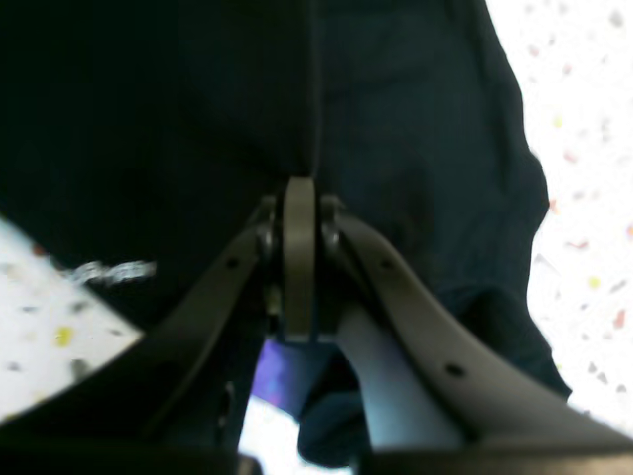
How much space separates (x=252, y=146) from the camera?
20.6 cm

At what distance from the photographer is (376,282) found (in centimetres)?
7.7

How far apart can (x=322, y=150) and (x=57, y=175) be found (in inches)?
6.03

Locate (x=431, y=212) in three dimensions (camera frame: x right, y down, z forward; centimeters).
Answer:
(6.9, -1.5, 22.2)

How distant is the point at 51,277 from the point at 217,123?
0.462ft

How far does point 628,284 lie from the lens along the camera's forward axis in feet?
0.86

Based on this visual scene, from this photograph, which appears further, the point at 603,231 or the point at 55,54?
the point at 603,231

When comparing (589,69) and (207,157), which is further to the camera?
(589,69)

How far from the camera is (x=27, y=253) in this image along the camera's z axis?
22.0cm

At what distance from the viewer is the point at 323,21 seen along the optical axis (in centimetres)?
21.0

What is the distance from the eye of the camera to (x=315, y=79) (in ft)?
0.68

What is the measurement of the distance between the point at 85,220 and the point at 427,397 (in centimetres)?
21.7

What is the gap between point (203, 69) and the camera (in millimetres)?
203

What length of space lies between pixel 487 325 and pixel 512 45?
0.19m

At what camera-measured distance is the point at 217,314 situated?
6.9cm

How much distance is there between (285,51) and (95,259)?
0.532ft

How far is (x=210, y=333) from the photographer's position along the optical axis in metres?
0.06

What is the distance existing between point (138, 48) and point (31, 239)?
13.0cm

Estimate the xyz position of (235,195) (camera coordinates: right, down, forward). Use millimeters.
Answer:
(-46, -24, 209)

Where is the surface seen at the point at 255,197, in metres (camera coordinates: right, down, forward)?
(-0.035, -0.023, 0.209)

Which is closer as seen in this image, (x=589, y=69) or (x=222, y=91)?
(x=222, y=91)
